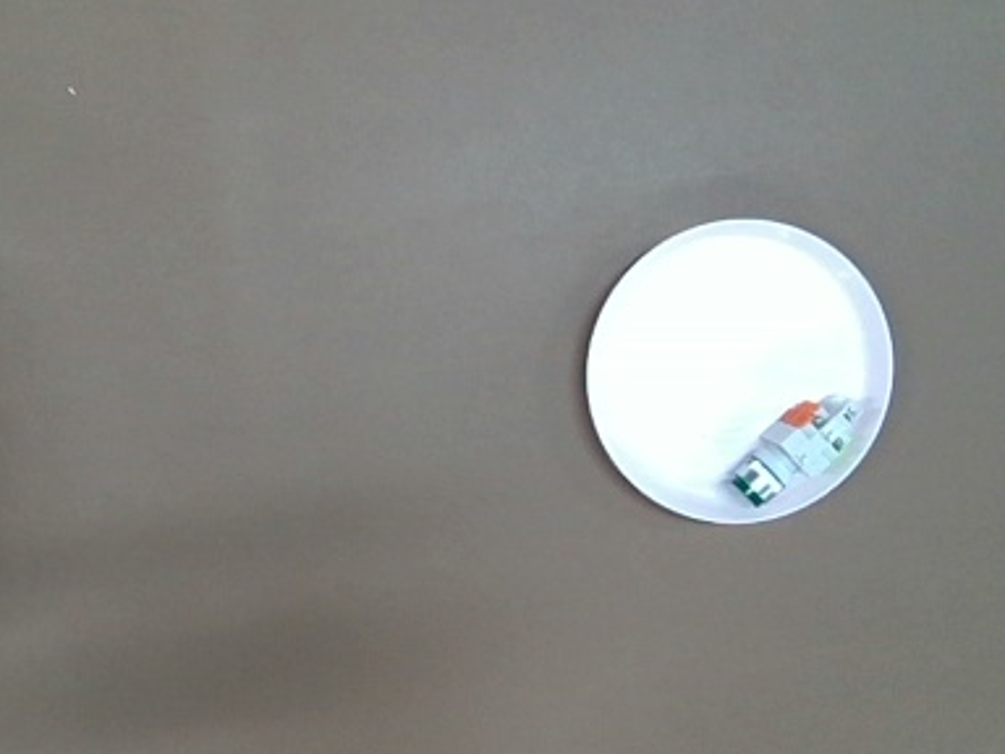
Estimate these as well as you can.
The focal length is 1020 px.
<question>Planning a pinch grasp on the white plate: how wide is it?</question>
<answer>Roughly 18.5cm</answer>
